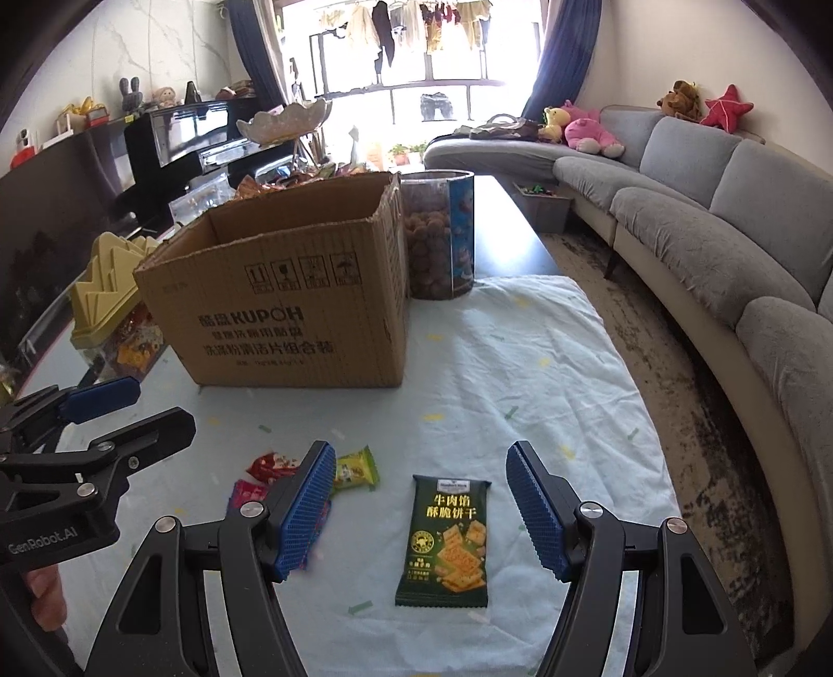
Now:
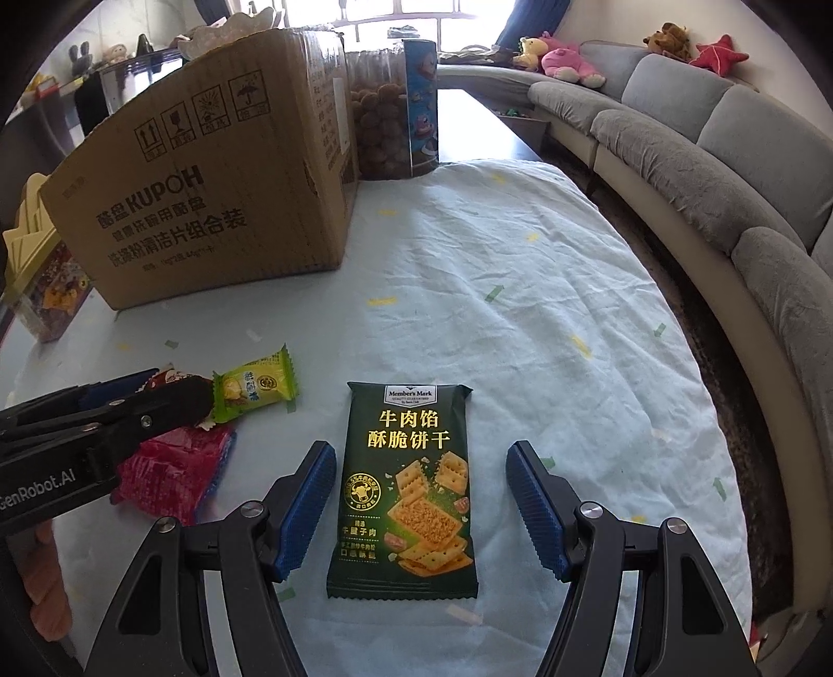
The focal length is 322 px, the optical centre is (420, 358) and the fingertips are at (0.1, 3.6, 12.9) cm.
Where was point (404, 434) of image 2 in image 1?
[449, 509]
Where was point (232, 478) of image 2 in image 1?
[329, 533]
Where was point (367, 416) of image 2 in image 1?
[426, 497]
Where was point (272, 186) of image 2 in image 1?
[358, 332]
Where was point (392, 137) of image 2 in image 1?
[438, 265]
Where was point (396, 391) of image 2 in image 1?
[445, 483]
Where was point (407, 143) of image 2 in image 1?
[450, 270]
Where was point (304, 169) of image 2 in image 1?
[384, 324]
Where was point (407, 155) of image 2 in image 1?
[449, 281]
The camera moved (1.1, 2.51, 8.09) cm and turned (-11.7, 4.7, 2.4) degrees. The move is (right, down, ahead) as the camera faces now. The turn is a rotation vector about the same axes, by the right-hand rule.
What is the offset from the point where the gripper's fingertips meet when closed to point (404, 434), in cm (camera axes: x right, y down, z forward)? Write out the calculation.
Same point in image 1: (449, 509)
Lens distortion: too large to triangulate
Depth by eye ≈ 11.7 cm
Right of the camera = (x − centre x) × depth / focal length = (404 − 420) × 11.7 / 322 = -0.6 cm
Down from the camera = (y − centre y) × depth / focal length = (434 − 358) × 11.7 / 322 = 2.8 cm
Offset = (right, down, depth) − fingertips = (-0.6, 2.8, 11.7) − (0.1, 3.6, 12.9) = (-0.7, -0.8, -1.2) cm
Between the fingers? maybe
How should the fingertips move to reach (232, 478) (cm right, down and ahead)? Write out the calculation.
Same point in image 1: (329, 533)
Lens distortion: too large to triangulate
Depth by eye ≈ 11.7 cm
Right of the camera ≈ -8.3 cm
Down from the camera ≈ 5.3 cm
Offset = (right, down, depth) − fingertips = (-8.3, 5.3, 11.7) − (0.1, 3.6, 12.9) = (-8.4, 1.7, -1.2) cm
Between the fingers? no
